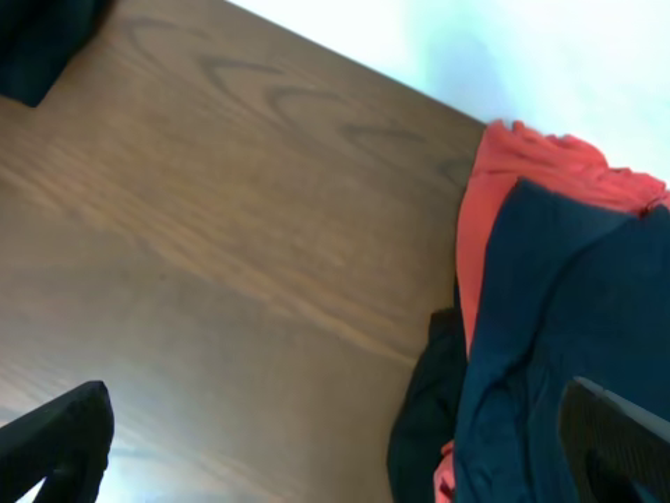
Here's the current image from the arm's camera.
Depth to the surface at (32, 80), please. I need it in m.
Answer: ~0.509 meters.
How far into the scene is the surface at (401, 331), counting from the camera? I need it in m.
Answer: ~0.524 meters.
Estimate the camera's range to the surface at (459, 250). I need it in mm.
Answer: ~552 millimeters.
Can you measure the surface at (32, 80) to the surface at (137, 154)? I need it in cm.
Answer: ~14.3 centimeters.
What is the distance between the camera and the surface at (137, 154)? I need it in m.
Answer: ~0.523 meters.
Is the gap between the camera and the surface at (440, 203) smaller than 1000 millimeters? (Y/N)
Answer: Y.
